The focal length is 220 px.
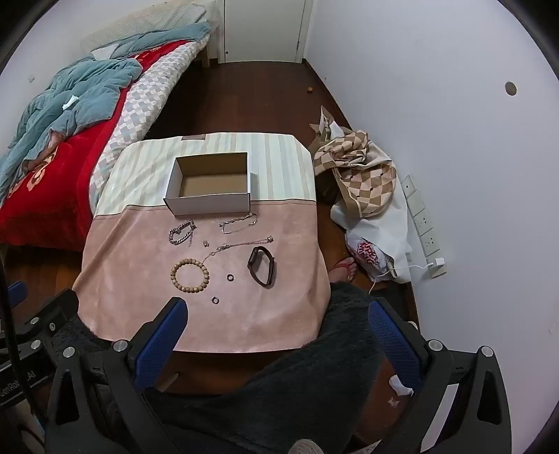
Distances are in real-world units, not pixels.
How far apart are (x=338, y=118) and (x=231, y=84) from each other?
0.981 m

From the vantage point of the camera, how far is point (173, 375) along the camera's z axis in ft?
2.150

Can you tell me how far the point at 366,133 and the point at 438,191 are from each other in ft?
1.336

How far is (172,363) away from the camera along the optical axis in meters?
0.687

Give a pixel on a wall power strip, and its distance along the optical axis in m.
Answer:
[425, 227], 0.723 m

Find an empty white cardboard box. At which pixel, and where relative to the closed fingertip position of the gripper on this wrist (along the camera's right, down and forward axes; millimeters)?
(210, 204), offset (-143, -104, 304)

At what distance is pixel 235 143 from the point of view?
0.561 metres

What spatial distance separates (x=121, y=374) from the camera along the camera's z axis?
4.6 cm

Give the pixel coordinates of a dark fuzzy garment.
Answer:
(314,384)

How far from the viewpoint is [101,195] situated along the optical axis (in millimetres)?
454

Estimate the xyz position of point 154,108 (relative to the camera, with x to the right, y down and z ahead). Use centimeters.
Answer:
(-50.7, -53.1, 66.3)

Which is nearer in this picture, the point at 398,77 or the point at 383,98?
the point at 398,77

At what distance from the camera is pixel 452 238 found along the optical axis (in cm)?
58.0

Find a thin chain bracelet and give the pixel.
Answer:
(239,223)

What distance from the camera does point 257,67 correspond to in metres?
1.722

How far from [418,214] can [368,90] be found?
0.759m

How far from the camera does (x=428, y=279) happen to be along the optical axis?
71.5 cm

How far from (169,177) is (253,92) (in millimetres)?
1482

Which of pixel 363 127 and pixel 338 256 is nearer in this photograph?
pixel 338 256

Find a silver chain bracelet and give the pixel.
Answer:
[182,233]

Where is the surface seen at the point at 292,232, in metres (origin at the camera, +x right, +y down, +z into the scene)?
(0.031, -0.011, 0.465)

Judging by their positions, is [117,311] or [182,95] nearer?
[117,311]

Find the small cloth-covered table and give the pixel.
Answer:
(133, 265)
